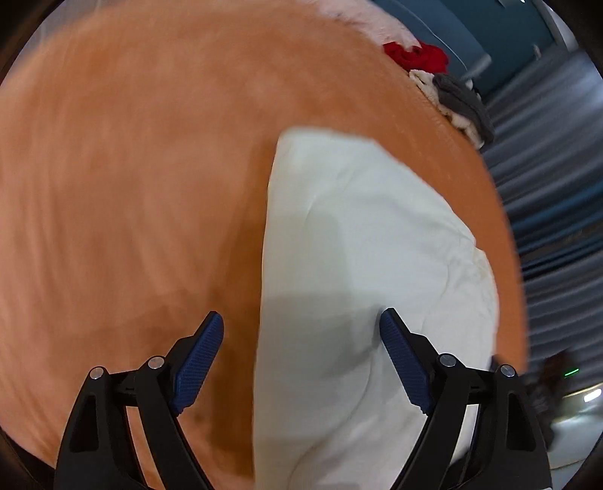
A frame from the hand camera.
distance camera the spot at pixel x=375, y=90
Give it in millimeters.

Around 432 mm.

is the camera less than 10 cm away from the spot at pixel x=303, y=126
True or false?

false

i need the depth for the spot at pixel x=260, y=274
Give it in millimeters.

It's about 171 mm away.

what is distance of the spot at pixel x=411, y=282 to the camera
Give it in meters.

The depth is 0.163 m.

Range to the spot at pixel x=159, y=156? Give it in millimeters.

Somewhere near 158 mm.

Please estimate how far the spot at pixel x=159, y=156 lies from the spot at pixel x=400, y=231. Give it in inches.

About 8.3 in apart.

